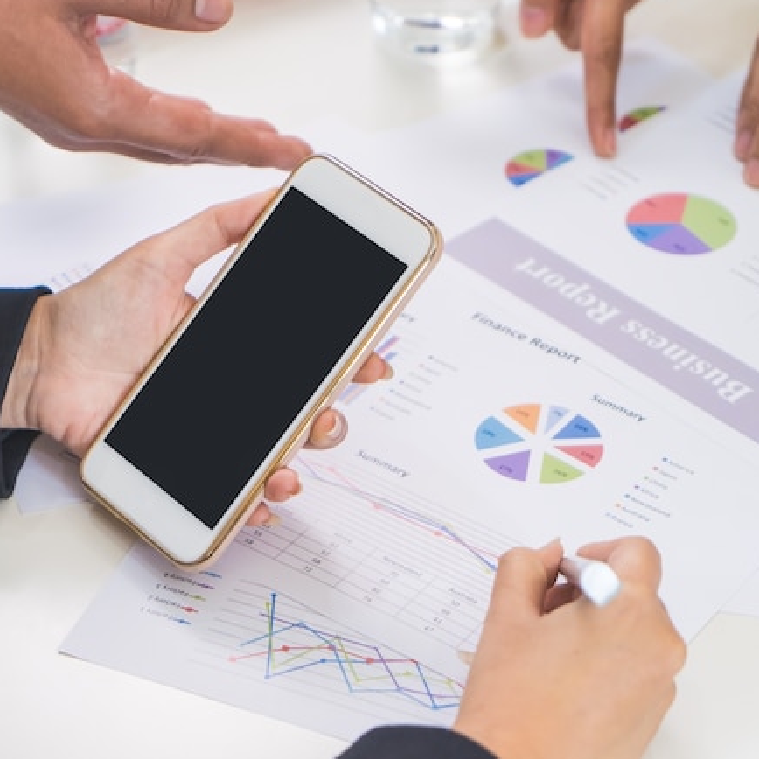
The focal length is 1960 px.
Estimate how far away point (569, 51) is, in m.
0.849
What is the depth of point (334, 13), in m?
0.870
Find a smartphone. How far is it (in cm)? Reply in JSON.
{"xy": [259, 361], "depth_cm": 62.0}
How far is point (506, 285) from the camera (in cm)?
71.9
